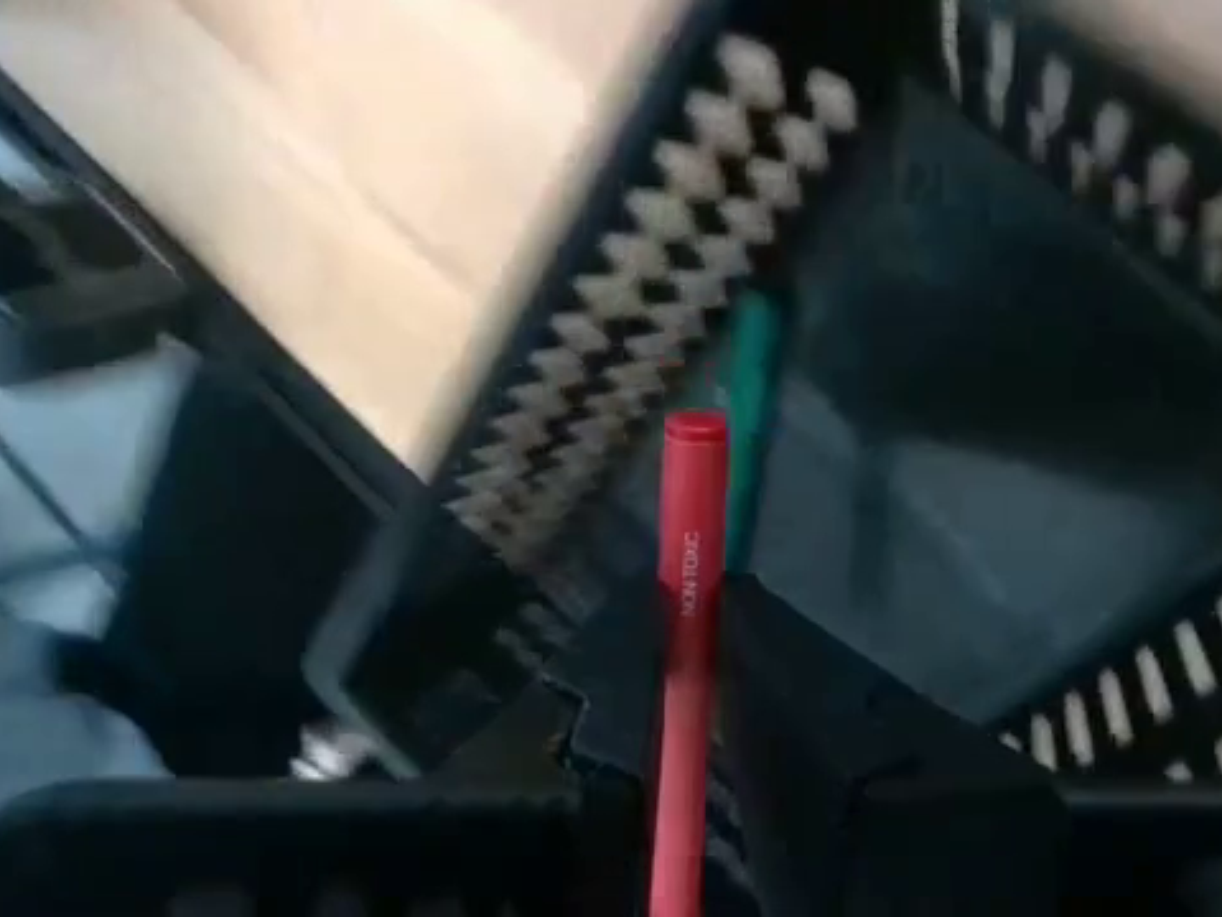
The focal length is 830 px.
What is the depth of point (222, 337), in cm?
22.7
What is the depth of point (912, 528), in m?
0.146
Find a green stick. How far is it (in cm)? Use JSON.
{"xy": [752, 383], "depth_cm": 14.7}
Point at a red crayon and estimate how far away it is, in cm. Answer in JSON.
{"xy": [691, 551], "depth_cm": 10.1}
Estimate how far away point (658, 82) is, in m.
0.091
